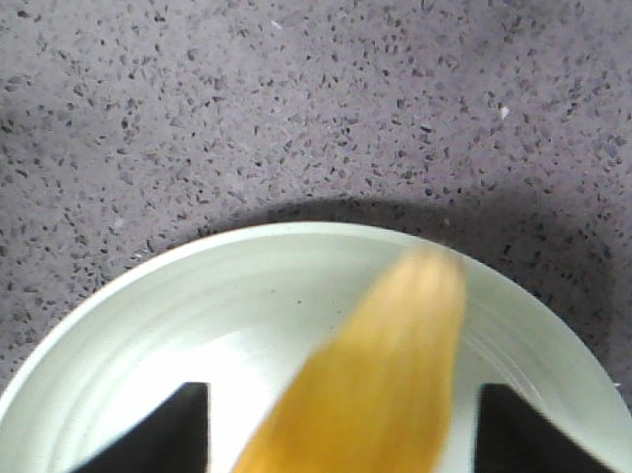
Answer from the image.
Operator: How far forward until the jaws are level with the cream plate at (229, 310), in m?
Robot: Roughly 0.053 metres.
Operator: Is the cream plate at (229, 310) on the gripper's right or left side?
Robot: Left.
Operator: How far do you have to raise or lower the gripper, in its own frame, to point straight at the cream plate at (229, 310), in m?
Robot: Up by 0.002 metres.
